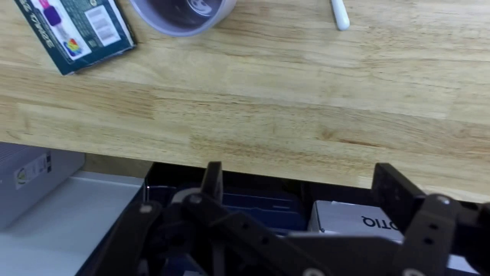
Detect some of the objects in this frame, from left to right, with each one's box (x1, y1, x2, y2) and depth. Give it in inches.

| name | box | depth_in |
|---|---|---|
| gray box | [0, 143, 85, 229] | 37.8 |
| dark green box | [15, 0, 136, 75] | 13.3 |
| gray box | [308, 200, 478, 274] | 26.8 |

